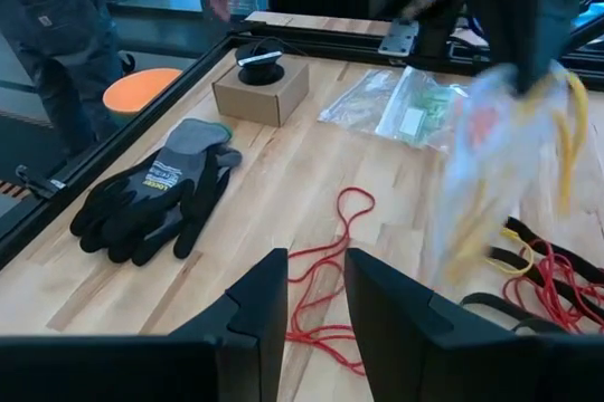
<question>Is the glove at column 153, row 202 closest to the left or right edge of the photo? Format: JSON</question>
<answer>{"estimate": "left"}</answer>
<question>After exchanging the two side halves of this picture, would the left half contain the glove? Format: JSON</question>
<answer>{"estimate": "no"}</answer>
